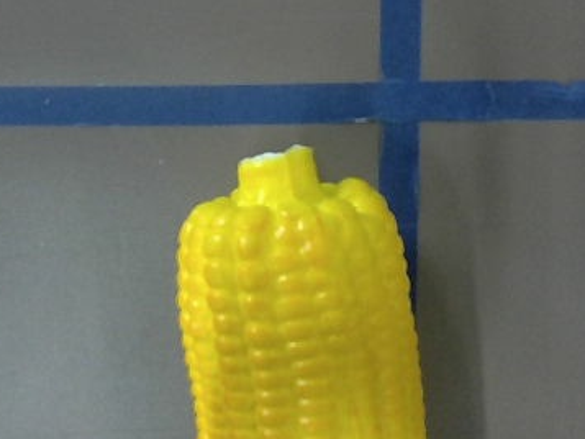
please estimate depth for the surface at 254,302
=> Approximately 6.0 inches.
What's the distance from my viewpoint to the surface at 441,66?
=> Roughly 7.2 inches.
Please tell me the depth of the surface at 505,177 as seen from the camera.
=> Roughly 7.3 inches from the viewpoint.
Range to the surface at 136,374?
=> Maybe 7.9 inches.
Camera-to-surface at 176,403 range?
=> 7.9 inches or so.
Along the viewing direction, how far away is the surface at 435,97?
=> Somewhere near 7.2 inches.
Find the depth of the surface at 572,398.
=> Somewhere near 7.5 inches.
